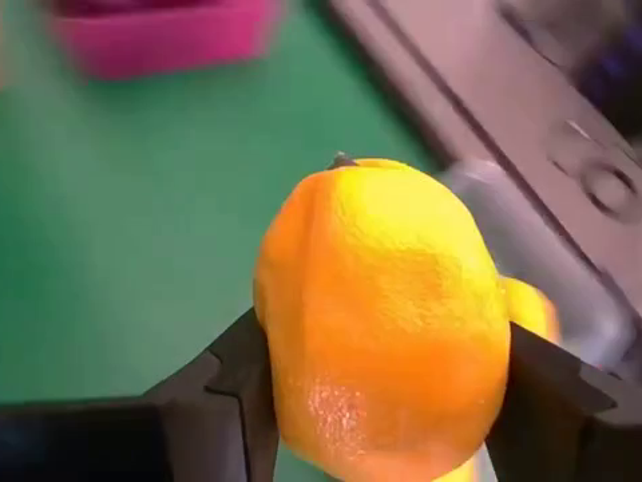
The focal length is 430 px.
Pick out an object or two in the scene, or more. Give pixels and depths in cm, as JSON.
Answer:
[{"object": "lemon", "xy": [379, 315], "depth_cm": 7.4}]

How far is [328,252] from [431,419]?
0.034 m

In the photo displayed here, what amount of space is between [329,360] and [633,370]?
39.4 cm

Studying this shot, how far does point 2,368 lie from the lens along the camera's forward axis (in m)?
0.276

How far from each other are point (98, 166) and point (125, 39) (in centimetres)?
10.2

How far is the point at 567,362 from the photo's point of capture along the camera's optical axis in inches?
2.80

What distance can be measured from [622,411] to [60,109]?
0.416 metres

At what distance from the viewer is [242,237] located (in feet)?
1.171

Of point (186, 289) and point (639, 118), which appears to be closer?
point (186, 289)

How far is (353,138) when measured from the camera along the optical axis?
0.437m

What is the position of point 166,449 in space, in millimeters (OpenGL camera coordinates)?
(-13, -18, -38)

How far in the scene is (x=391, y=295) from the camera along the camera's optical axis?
7.5 cm

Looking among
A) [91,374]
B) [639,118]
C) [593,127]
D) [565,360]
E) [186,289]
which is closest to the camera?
[565,360]

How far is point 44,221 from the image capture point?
0.320 metres

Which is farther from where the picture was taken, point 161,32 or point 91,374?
point 161,32

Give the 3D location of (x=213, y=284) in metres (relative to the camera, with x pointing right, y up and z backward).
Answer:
(-0.081, -0.033, -0.334)

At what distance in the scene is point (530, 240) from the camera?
1.267ft

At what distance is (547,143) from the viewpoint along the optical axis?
5.637ft
